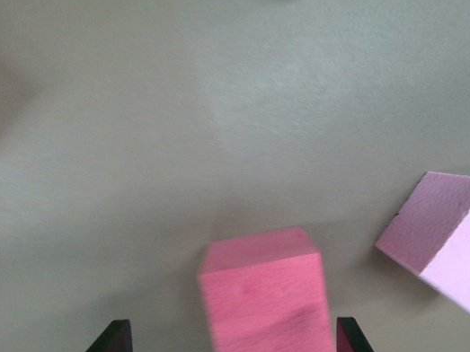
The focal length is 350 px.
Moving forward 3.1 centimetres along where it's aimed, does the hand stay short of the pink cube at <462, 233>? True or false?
false
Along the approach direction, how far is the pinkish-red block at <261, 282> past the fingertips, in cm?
0.8 centimetres
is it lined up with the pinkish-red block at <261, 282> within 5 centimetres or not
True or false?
true
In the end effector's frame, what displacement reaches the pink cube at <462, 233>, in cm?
right by 11.4 centimetres / up by 4.1 centimetres / forward by 1.3 centimetres
